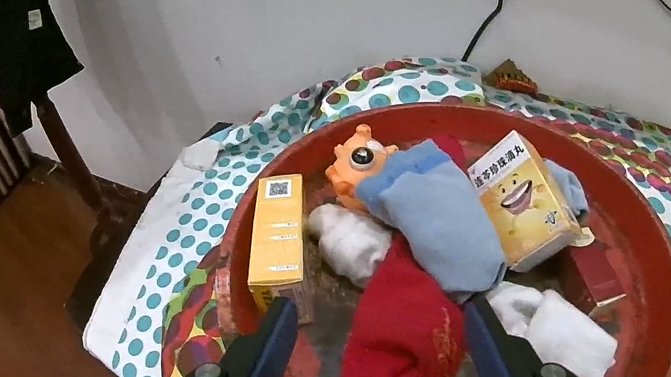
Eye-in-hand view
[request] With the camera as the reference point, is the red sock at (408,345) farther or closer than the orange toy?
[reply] closer
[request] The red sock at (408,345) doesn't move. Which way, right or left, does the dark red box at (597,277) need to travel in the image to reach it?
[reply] left
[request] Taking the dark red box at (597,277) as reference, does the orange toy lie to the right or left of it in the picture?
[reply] left
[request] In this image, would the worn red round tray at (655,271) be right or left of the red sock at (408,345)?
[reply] right
